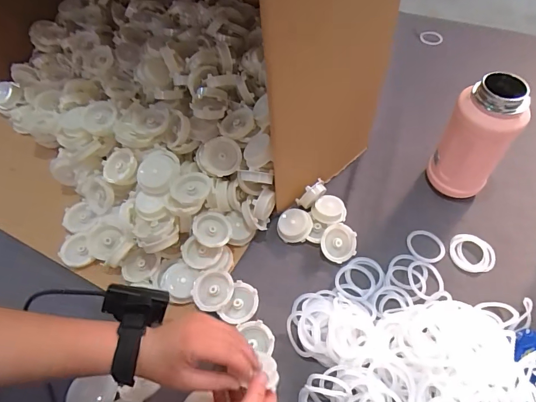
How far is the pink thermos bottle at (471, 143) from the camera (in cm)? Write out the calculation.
Edge pixels: (518, 76), (437, 192)
Physical span ≈ 22.1 cm
Span in pixels = √((518 - 437)² + (192 - 76)²) = 141 px
Focal length ≈ 370 px
Distance = focal length × physical span / span in pixels = 370 × 22.1 / 141 = 58.0 cm
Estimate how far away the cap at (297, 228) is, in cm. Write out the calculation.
Edge pixels: (276, 225), (313, 225)
Physical span ≈ 5.9 cm
Span in pixels = 313 - 276 = 37 px
Distance = focal length × physical span / span in pixels = 370 × 5.9 / 37 = 59.0 cm
